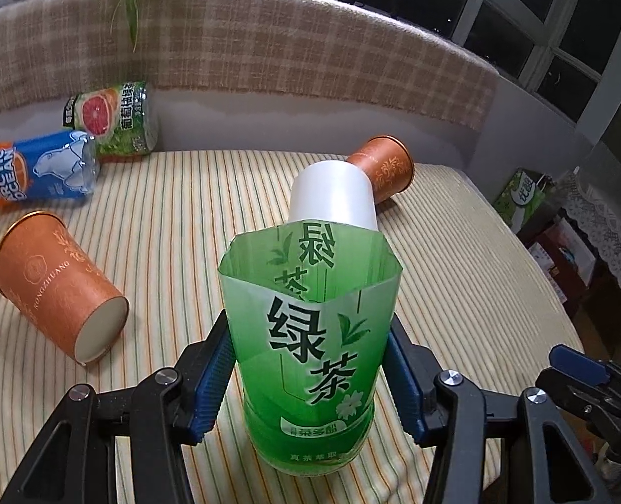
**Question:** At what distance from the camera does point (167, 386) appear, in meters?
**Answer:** 0.071

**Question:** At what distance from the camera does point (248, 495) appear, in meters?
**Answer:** 0.132

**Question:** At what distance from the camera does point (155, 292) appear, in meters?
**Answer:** 0.201

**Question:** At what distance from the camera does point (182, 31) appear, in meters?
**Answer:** 0.241

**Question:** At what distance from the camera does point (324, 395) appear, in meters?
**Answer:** 0.092

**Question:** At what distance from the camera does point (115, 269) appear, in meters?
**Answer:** 0.200

